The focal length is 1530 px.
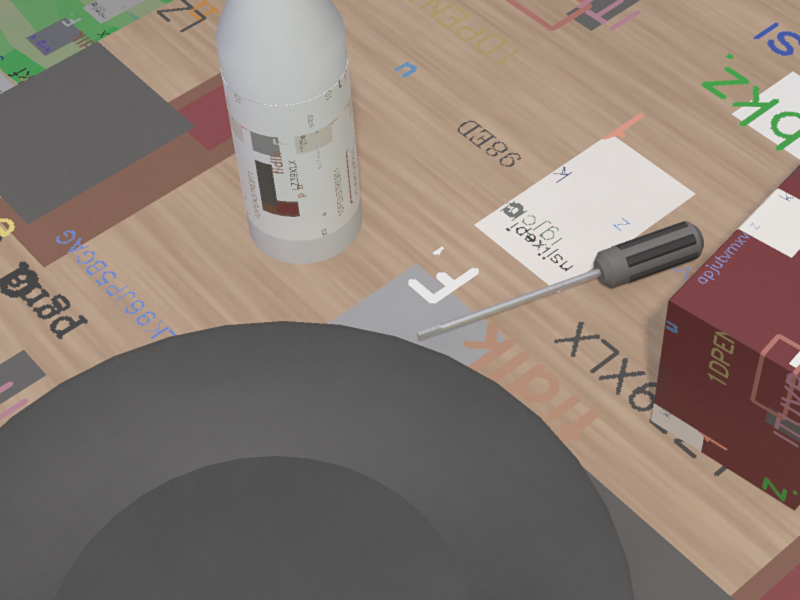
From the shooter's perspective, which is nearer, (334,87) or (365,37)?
(334,87)

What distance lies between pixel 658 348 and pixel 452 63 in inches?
7.63

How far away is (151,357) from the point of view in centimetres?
60.8

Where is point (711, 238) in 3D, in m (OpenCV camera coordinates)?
(0.134, -0.026, 0.657)

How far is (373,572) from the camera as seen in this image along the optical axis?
0.555 meters

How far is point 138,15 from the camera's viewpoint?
204.4 cm

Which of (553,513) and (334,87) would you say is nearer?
(553,513)

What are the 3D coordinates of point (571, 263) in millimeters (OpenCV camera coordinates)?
(73, -16, 652)

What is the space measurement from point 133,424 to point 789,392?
0.810 feet

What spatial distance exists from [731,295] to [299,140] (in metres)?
0.179

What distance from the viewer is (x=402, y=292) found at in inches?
25.41

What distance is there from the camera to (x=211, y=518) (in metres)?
0.573

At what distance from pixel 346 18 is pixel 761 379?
0.322 metres

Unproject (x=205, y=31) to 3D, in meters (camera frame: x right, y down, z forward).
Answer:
(-0.096, -0.133, 0.760)

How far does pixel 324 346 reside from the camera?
608 millimetres

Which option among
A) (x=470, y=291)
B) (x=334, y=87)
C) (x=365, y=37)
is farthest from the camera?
(x=365, y=37)

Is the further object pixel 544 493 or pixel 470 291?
pixel 470 291

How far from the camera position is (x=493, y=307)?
62.4 centimetres

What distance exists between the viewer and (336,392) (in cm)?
59.9

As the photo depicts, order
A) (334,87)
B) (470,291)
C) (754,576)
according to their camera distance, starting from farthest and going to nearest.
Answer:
(470,291), (334,87), (754,576)

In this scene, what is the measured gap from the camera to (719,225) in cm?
66.2

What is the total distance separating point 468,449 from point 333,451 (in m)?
0.052

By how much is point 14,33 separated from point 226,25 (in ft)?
5.053
